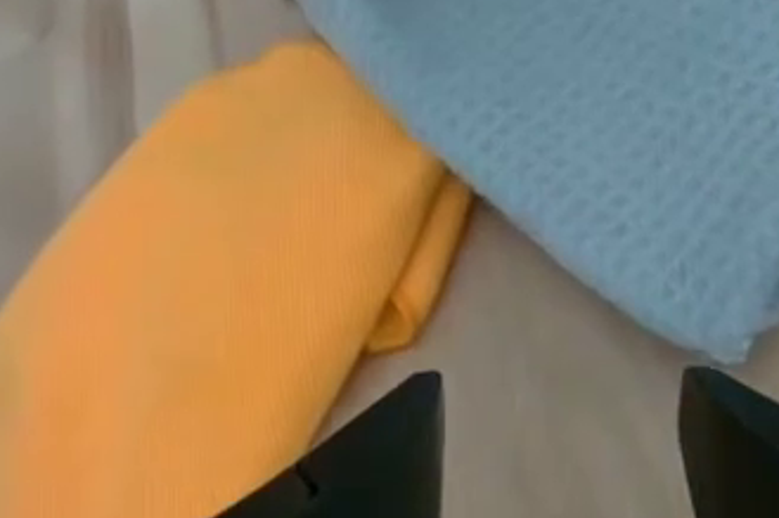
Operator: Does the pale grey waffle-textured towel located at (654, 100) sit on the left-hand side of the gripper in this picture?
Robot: no
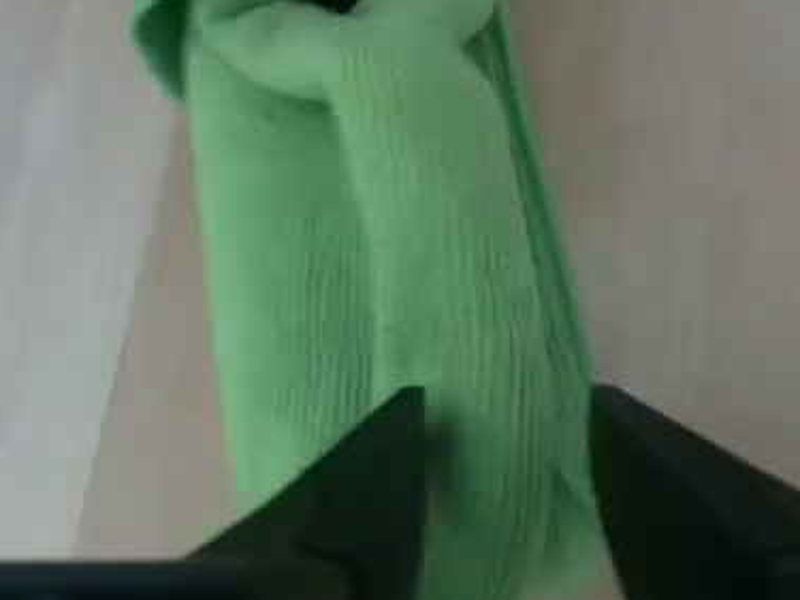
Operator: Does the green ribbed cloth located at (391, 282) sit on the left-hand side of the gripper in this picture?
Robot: yes
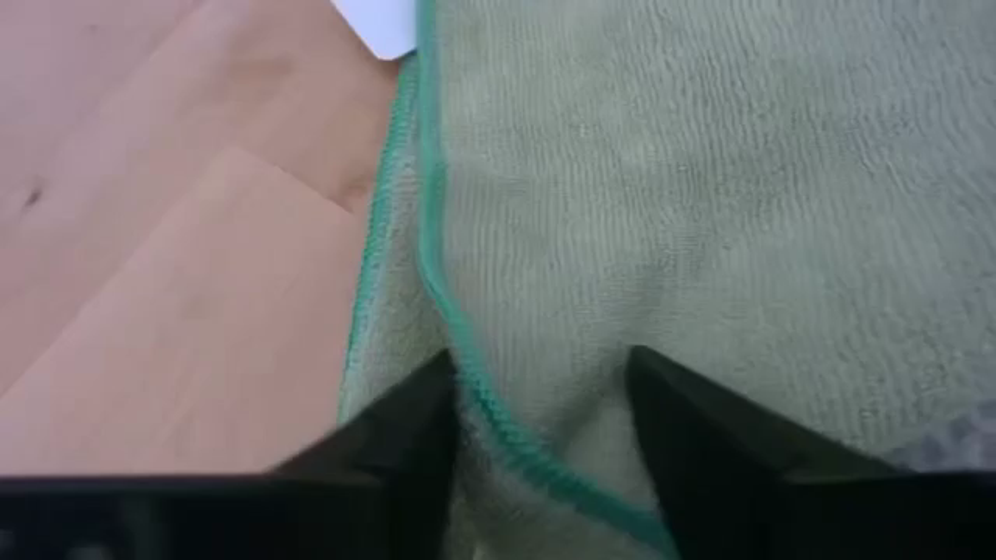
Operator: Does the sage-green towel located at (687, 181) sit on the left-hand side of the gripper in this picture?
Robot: no
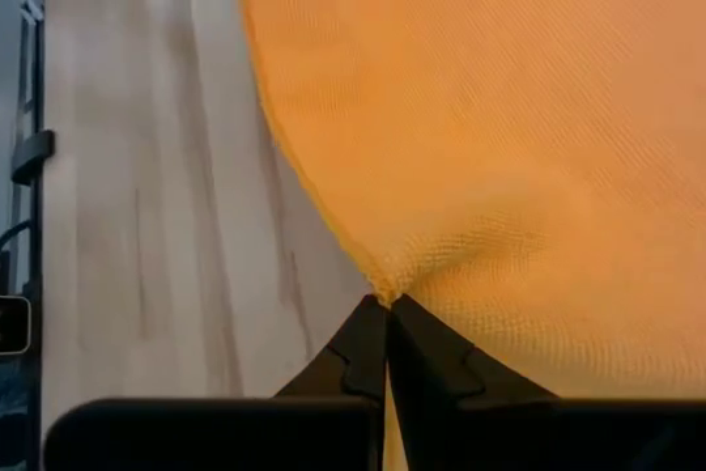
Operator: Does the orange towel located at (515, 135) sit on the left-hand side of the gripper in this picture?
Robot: no
